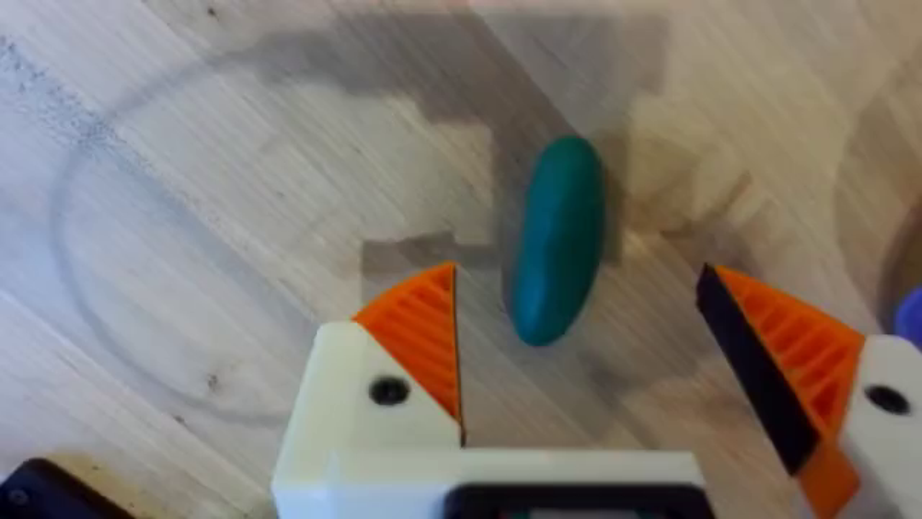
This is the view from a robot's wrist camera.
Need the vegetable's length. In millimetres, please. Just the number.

87

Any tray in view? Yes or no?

No

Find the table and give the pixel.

(218,216)

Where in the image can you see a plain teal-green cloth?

No plain teal-green cloth in this image

